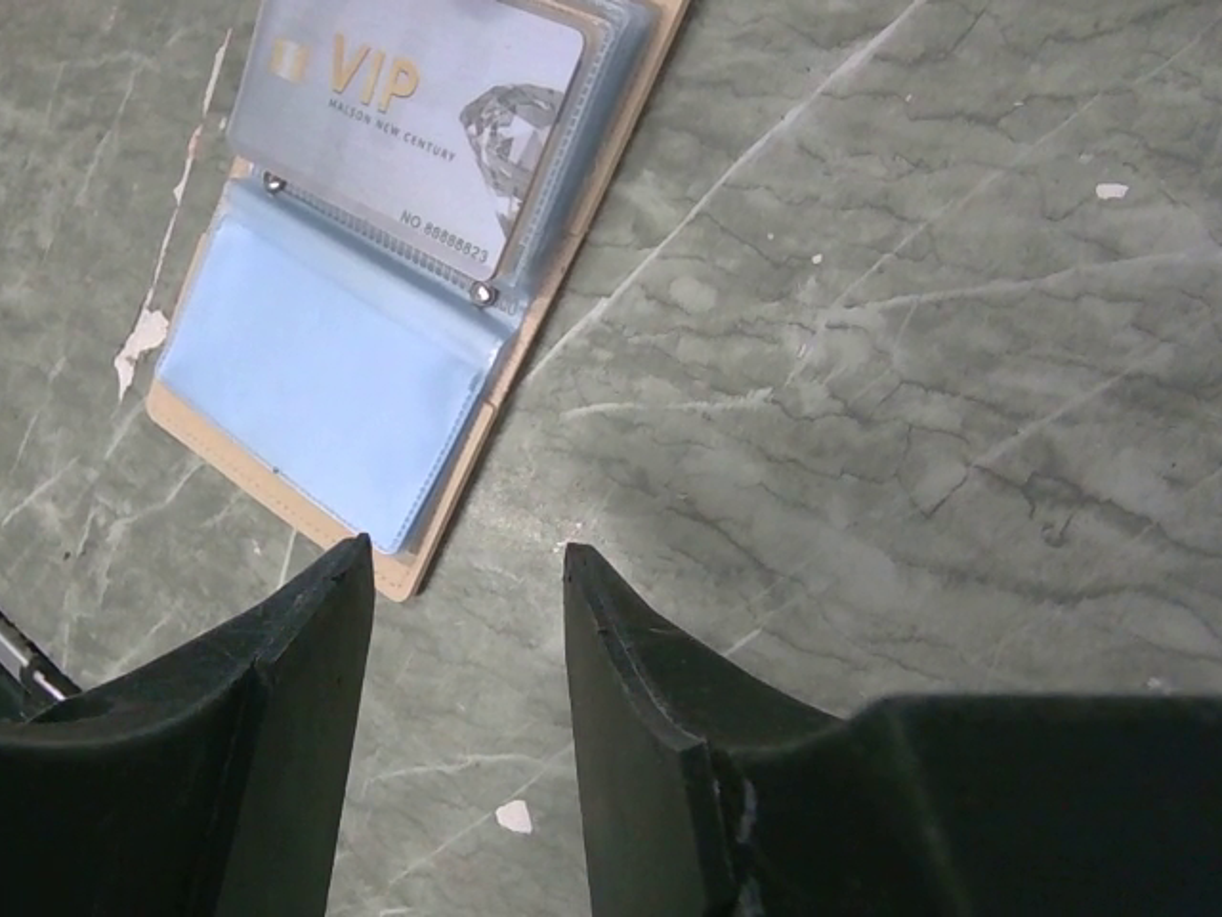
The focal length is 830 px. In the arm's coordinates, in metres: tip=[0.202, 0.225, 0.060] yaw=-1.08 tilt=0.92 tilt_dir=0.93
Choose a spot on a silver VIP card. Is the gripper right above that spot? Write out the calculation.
Silver VIP card: pixel (400, 104)
Going straight down, the gripper lands at: (577, 523)
Error right in the image ≈ -0.035 m
Error up in the image ≈ 0.095 m
Image right, in the arm's axes = (cos(yaw), sin(yaw)) = (cos(-1.08), sin(-1.08)) = (0.471, -0.882)
Image up, in the arm's axes = (-sin(yaw), cos(yaw)) = (0.882, 0.471)
Move = error right × image right + error up × image up = -0.035 × (0.471, -0.882) + 0.095 × (0.882, 0.471) = (0.067, 0.076) m
Goal = tip + move = (0.202, 0.225) + (0.067, 0.076) = (0.269, 0.301) m
Distance to move = √(0.067² + 0.076²) = 0.101 m
Lined up (within 0.02 m)? 0.101 ≥ 0.02, so no
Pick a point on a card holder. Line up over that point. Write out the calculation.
Card holder: pixel (331, 354)
Going straight down, the gripper lands at: (577, 523)
Error right in the image ≈ -0.063 m
Error up in the image ≈ 0.039 m
Image right, in the arm's axes = (cos(yaw), sin(yaw)) = (cos(-1.08), sin(-1.08)) = (0.471, -0.882)
Image up, in the arm's axes = (-sin(yaw), cos(yaw)) = (0.882, 0.471)
Move = error right × image right + error up × image up = -0.063 × (0.471, -0.882) + 0.039 × (0.882, 0.471) = (0.005, 0.074) m
Goal = tip + move = (0.202, 0.225) + (0.005, 0.074) = (0.207, 0.299) m
Distance to move = √(0.005² + 0.074²) = 0.074 m
Lined up to begin with (within 0.02 m)? 0.074 ≥ 0.02, so no
